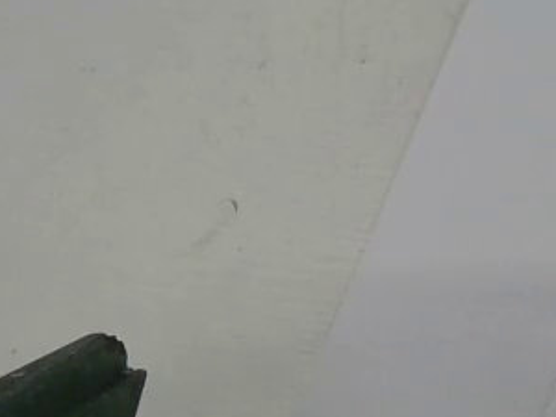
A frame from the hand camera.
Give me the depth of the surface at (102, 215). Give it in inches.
9.9 inches

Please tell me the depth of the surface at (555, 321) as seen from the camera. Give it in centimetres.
21.9 centimetres

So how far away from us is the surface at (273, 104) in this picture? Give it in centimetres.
26.9 centimetres

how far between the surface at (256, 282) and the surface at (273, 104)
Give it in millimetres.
65 millimetres

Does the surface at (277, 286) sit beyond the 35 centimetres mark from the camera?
No

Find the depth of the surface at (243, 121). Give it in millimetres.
266 millimetres

